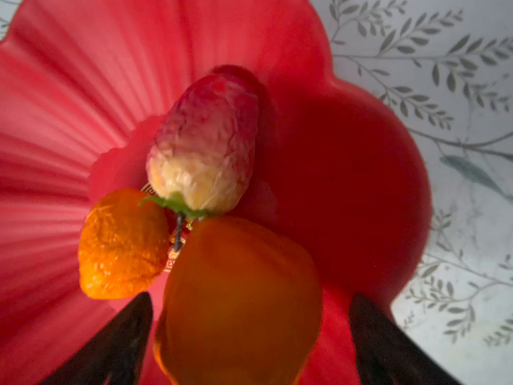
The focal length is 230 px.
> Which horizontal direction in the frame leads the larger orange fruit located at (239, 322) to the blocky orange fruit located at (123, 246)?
Left
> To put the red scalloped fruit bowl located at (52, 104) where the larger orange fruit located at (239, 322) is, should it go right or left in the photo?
Right
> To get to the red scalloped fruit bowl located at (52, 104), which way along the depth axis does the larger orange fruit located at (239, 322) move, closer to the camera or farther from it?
Farther
